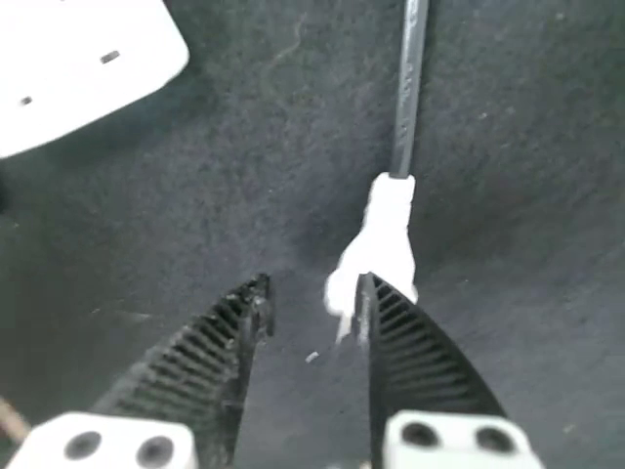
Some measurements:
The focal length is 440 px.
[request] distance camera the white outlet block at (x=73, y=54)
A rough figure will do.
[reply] 9 cm or so.
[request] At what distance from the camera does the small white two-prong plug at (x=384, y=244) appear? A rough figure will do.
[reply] Approximately 13 cm.
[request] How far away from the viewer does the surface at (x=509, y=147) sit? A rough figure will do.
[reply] Roughly 11 cm.
